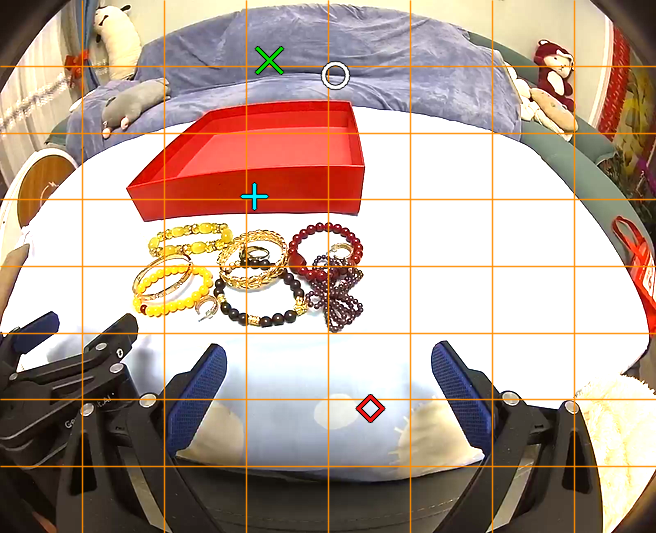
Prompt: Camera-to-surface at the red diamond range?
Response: Maybe 0.127 m.

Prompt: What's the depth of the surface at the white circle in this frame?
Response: It's roughly 0.964 m from the lens.

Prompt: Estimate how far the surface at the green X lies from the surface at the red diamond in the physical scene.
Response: Somewhere around 1.443 m.

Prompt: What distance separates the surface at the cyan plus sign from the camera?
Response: That's 0.212 m.

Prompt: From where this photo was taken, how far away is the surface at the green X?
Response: 0.915 m.

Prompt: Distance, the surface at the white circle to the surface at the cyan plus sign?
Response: It's about 1.188 m.

